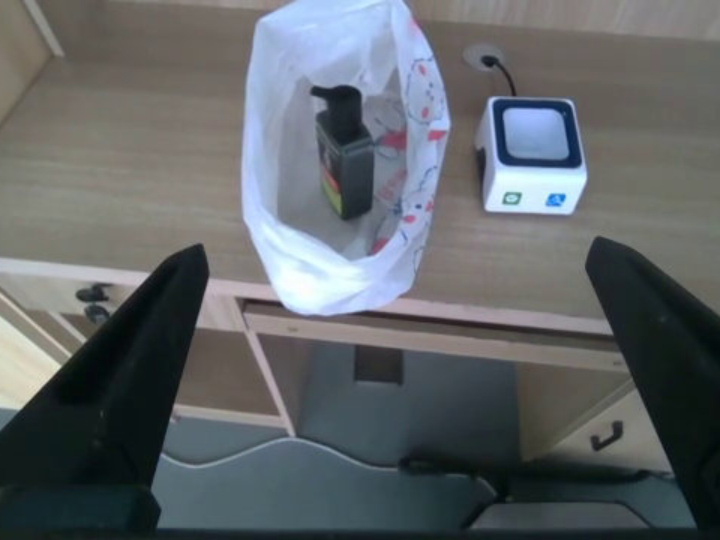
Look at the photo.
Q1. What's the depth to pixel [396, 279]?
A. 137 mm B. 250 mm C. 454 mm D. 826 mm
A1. C. 454 mm

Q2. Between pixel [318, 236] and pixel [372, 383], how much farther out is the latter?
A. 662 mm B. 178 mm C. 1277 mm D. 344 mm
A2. A. 662 mm

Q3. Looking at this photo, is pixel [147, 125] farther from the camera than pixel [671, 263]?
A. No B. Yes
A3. B. Yes

